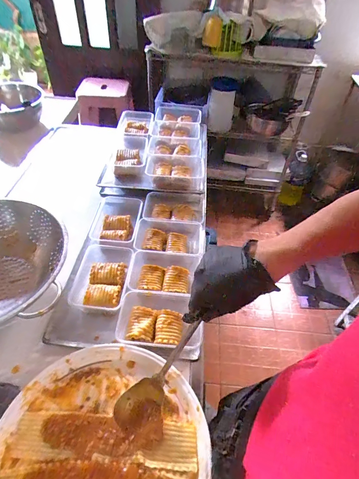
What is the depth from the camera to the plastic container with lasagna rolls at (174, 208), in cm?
84.4
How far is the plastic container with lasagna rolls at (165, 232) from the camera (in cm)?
77.5
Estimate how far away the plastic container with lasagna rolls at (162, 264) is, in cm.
69.7
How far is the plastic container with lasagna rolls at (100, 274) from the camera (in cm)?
68.1
